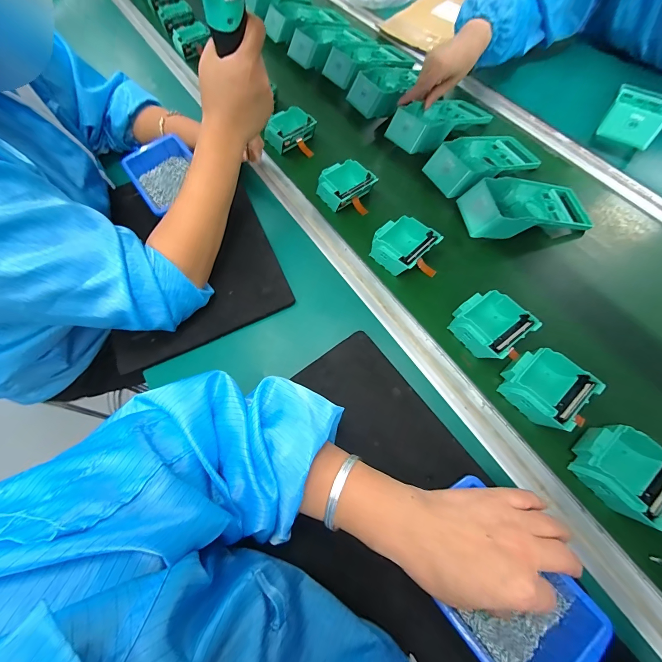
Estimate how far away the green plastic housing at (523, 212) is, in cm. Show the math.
Opposite edges: (459, 211), (579, 202)
Actual span: about 17.9 cm
Span in pixels = sqrt((579 - 459)^2 + (211 - 202)^2) = 120 px
Focal length: about 320 px
Depth = focal length * actual span / span in pixels = 320 * 17.9 / 120 = 47.7 cm
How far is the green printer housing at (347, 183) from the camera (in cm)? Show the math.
Opposite edges: (318, 180), (378, 180)
Actual span: about 9.7 cm
Span in pixels = 378 - 318 = 60 px
Depth = focal length * actual span / span in pixels = 320 * 9.7 / 60 = 51.7 cm
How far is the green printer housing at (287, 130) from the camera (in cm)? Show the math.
Opposite edges: (266, 141), (311, 116)
Actual span: about 9.5 cm
Span in pixels = sqrt((311 - 266)^2 + (141 - 116)^2) = 51 px
Depth = focal length * actual span / span in pixels = 320 * 9.5 / 51 = 59.6 cm
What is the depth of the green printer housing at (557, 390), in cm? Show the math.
Opposite edges: (502, 372), (581, 425)
Actual span: about 11.1 cm
Span in pixels = sqrt((581 - 502)^2 + (425 - 372)^2) = 95 px
Depth = focal length * actual span / span in pixels = 320 * 11.1 / 95 = 37.4 cm
